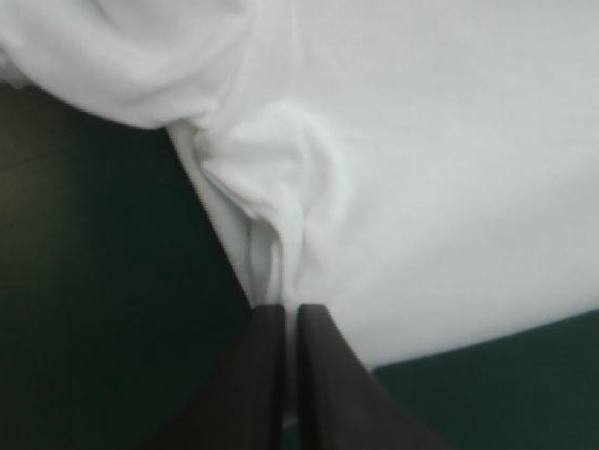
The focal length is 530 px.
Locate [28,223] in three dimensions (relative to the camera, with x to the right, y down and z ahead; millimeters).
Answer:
(-72, 0, 140)

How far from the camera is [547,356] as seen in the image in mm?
177

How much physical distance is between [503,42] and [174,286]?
0.11 m

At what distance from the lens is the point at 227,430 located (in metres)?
0.07

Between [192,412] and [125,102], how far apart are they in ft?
0.26

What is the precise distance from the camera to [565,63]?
15.1 cm

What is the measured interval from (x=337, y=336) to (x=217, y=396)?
0.03 meters

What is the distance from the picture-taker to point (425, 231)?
0.485ft

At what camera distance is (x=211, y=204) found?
0.457ft

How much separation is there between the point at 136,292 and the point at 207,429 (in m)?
0.09

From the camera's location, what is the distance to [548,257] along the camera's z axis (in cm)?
16.1

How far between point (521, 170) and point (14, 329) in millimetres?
150

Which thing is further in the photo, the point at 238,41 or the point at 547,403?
the point at 547,403

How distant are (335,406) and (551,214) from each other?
0.11 metres

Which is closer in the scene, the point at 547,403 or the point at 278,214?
the point at 278,214

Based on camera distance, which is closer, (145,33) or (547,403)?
(145,33)

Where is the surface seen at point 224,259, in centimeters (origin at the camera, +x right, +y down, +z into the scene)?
(-2.1, 1.0, 15.1)

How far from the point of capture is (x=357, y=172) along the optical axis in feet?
0.47

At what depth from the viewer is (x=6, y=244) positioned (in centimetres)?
14.1

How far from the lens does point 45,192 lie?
13.8cm

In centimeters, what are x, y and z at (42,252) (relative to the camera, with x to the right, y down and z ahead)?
(-6.9, 0.7, 14.2)
